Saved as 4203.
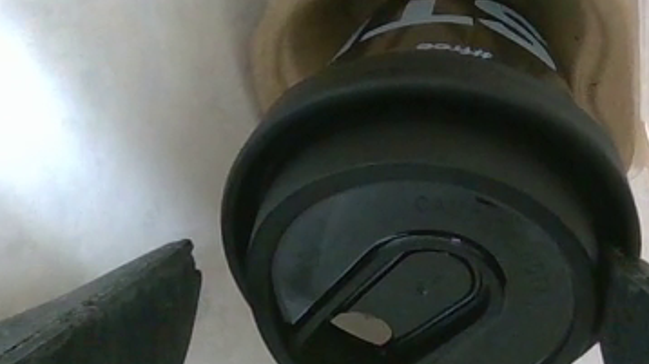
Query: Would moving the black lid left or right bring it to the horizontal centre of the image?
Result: Left
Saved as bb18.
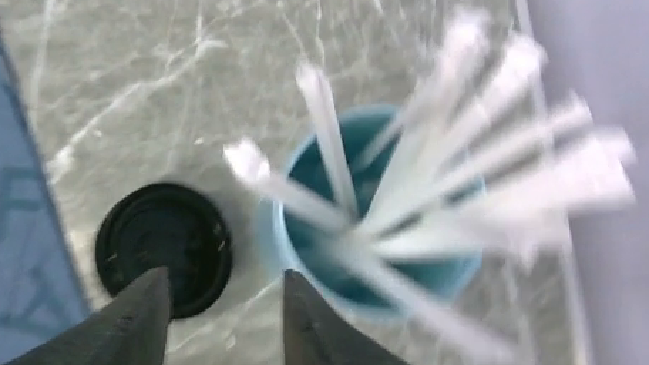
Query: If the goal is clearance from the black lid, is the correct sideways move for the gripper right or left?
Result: Right
